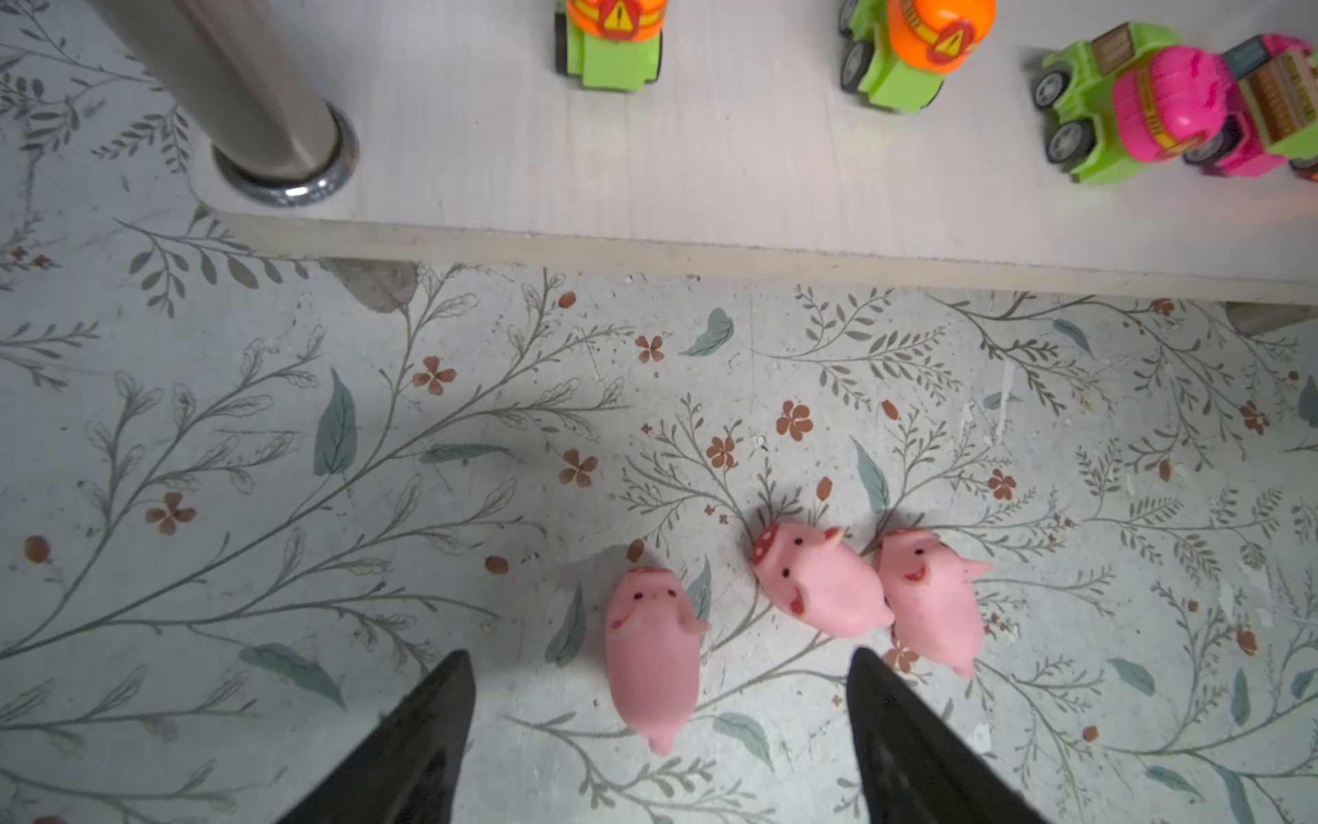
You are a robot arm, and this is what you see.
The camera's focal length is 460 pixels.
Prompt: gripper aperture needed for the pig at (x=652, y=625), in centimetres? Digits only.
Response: 3.0

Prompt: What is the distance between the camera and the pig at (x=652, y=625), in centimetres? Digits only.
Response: 14.4

